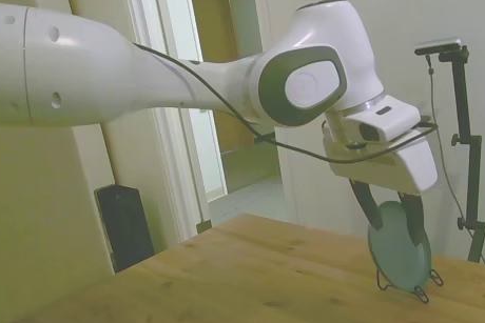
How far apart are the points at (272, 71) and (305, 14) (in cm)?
8.9
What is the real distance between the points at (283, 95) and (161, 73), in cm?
15.7
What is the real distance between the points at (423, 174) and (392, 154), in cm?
4.5
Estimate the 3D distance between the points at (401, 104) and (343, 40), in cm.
10.9
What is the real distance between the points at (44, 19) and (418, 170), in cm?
41.0
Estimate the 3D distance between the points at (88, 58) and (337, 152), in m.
0.369
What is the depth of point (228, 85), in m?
0.550
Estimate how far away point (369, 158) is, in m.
0.566
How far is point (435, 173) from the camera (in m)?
0.512
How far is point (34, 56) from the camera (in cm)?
34.4
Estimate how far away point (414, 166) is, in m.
0.496
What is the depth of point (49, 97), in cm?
35.8
